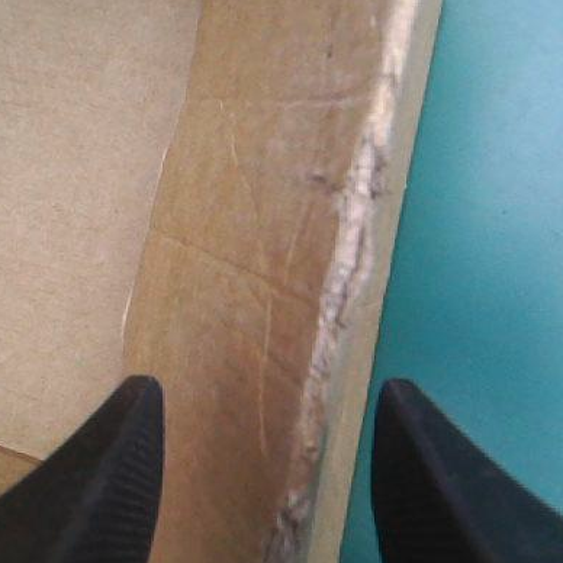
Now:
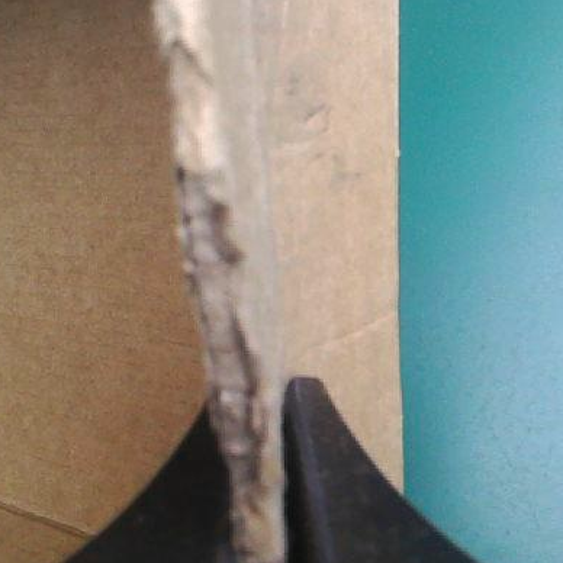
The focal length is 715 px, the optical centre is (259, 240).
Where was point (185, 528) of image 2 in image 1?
on the gripper
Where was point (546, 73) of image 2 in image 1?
out of view
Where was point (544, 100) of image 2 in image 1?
out of view
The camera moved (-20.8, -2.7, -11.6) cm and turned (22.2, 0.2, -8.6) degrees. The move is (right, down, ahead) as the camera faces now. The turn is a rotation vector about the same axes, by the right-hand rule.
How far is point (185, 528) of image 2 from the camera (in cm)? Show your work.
In image 1: it moves with the camera, so can't triangulate
Depth ≈ 7.5 cm
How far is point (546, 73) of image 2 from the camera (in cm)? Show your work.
In image 1: out of view, so can't triangulate
Depth ≈ 42.6 cm
